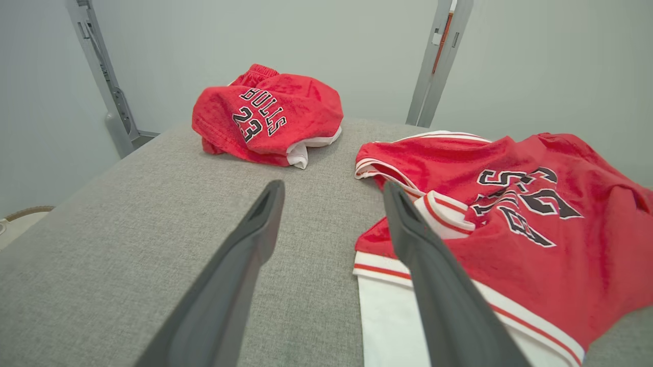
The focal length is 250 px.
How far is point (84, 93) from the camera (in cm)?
57.4
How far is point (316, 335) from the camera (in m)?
0.165
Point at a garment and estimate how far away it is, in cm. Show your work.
Location: (266, 116)
Edges: (196, 101), (341, 130)
Apparent size = √((341 - 196)² + (130 - 101)²) = 148 px
Real size ≈ 17.4 cm
Distance from the camera = focal length × real size / apparent size = 250 × 17.4 / 148 = 29.4 cm
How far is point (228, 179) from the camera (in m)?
0.277
